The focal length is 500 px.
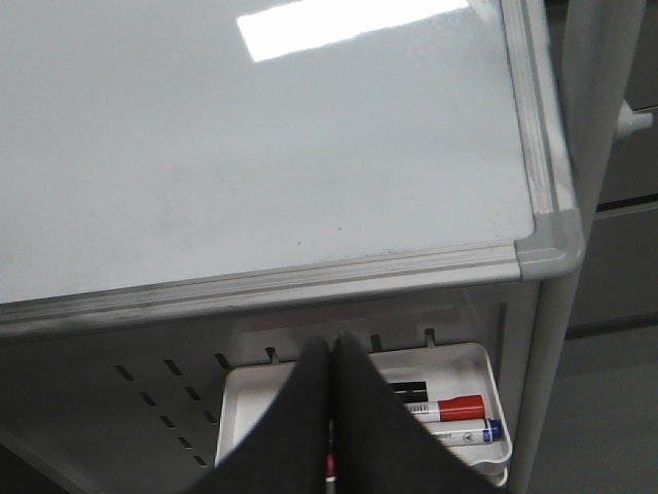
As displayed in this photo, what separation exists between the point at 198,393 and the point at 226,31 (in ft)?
0.950

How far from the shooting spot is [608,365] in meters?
1.217

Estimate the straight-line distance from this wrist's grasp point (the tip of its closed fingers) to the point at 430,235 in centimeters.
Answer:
15.8

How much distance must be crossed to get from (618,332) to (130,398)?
1190mm

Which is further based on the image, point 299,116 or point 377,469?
point 299,116

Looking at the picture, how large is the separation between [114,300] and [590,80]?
26.2 cm

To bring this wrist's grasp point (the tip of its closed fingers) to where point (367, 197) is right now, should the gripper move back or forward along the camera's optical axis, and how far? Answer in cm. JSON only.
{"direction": "forward", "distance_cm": 15.3}

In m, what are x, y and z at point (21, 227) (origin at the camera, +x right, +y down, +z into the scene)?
(-0.172, -0.005, 0.281)

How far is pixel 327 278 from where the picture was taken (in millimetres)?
267

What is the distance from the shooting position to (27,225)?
28.1cm

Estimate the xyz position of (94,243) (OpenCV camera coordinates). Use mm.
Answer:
(-132, 4, 280)

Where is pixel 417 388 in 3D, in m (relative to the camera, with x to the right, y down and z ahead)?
(0.063, 0.113, 0.377)

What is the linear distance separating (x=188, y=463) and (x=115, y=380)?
6.89 inches

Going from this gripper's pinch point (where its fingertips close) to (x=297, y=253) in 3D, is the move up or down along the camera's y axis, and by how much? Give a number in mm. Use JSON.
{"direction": "up", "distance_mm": 22}

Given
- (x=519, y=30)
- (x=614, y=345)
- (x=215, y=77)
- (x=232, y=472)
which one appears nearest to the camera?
(x=232, y=472)

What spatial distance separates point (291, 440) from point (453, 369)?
0.338 meters

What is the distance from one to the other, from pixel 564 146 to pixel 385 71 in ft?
0.331

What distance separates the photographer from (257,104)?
28.1 centimetres

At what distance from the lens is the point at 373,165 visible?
272mm

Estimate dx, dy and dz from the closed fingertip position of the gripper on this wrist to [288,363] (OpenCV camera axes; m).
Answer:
(-0.036, 0.069, 0.280)

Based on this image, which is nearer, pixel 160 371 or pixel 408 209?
pixel 408 209

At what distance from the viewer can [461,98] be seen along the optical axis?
0.268 m

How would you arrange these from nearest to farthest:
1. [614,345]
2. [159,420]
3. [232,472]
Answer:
1. [232,472]
2. [159,420]
3. [614,345]

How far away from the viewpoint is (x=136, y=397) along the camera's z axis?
42.6 cm

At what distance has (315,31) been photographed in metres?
0.280

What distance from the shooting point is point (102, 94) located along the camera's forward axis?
11.28 inches

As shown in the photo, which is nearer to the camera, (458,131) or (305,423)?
(305,423)
